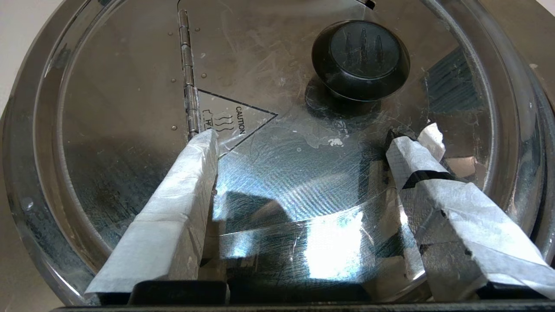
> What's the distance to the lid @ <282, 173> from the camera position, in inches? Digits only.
3.7
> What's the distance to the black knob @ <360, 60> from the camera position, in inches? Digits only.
3.4
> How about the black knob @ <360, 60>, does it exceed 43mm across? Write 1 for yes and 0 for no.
0
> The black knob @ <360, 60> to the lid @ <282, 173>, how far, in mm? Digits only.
44
